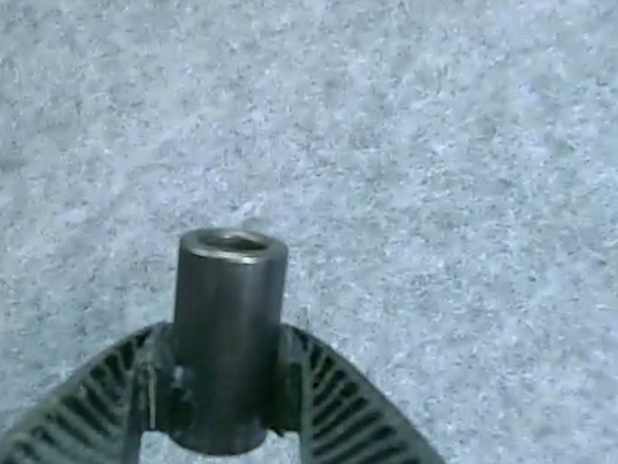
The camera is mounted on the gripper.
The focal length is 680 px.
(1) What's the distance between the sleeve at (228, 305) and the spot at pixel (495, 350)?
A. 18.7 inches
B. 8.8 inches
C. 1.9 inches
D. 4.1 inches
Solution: D
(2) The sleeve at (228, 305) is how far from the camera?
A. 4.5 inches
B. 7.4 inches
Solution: A
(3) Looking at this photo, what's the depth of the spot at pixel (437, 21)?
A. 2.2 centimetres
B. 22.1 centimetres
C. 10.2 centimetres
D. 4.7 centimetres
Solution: B
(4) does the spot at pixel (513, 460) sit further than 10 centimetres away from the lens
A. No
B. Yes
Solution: B
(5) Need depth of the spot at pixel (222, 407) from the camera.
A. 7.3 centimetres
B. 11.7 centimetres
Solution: B
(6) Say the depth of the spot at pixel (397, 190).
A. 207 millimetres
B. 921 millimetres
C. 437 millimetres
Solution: A
